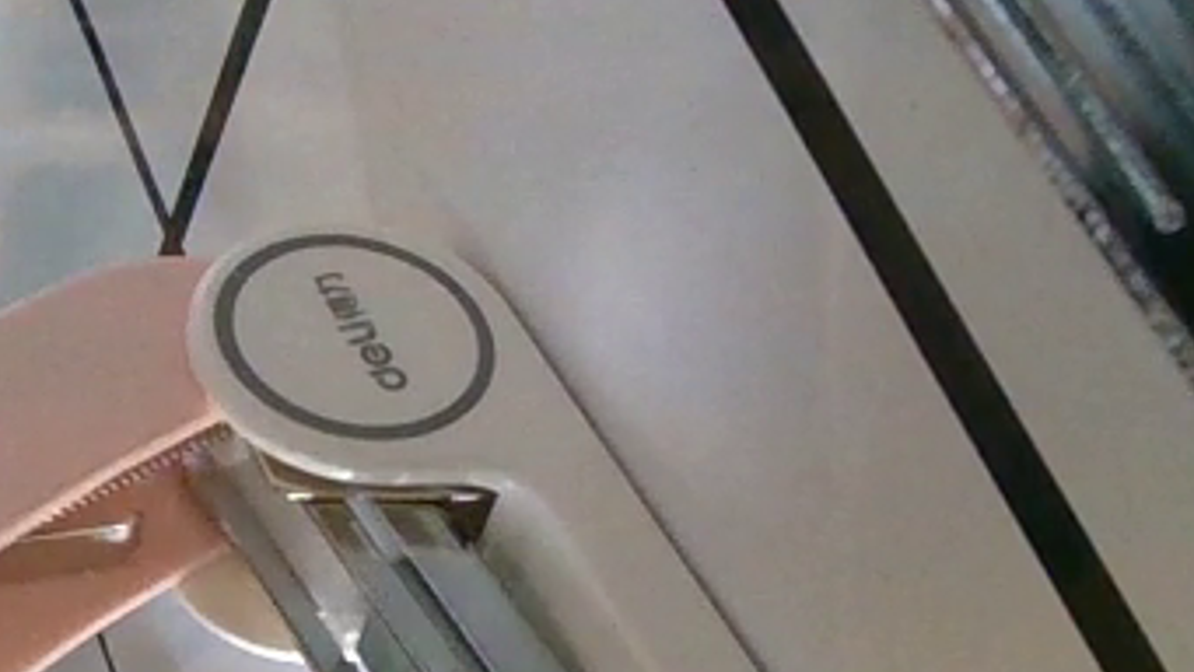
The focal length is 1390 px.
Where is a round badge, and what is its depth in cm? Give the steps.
Position in the image: (341, 330)
Endpoints: (215, 337), (491, 337)
Span in pixels = 491 - 215 = 276 px
Actual span ≈ 2.1 cm
Depth = focal length × actual span / span in pixels = 1390 × 2.1 / 276 = 10.6 cm
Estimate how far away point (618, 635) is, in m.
0.10
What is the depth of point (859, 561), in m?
0.09
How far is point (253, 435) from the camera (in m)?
0.10
